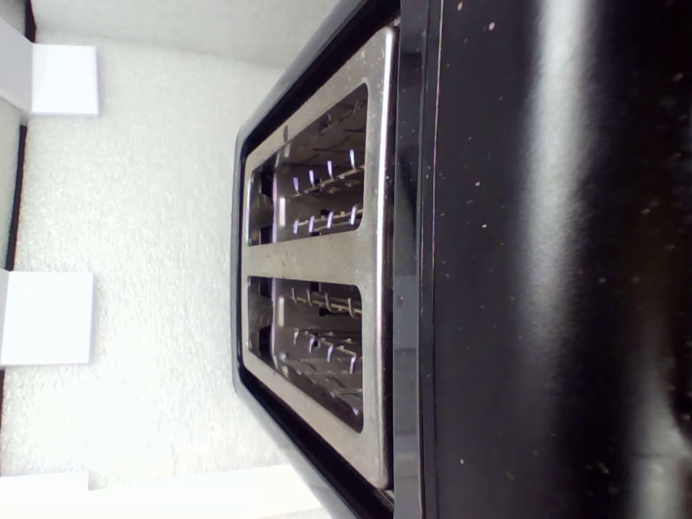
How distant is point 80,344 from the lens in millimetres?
343

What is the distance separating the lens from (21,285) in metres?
0.344

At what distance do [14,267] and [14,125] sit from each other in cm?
10.5

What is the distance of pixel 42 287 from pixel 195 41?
0.752 ft

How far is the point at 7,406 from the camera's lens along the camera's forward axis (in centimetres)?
32.2

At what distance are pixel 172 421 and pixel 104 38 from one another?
1.000 ft

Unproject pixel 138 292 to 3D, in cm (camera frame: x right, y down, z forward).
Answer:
(-14.4, 2.3, 36.7)

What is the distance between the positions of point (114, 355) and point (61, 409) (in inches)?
1.74

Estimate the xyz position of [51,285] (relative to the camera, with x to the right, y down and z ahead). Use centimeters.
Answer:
(-19.6, 1.7, 35.0)

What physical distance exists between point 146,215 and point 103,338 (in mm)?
94

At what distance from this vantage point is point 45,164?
38.0 cm

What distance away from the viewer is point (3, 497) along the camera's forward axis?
0.302 m

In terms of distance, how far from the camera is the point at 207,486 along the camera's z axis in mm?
335

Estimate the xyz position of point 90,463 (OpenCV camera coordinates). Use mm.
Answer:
(-158, 127, 325)

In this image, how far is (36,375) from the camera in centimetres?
33.2

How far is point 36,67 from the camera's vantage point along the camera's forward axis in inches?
15.78

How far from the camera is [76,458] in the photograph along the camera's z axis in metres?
0.323

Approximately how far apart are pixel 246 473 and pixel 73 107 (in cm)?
29.5
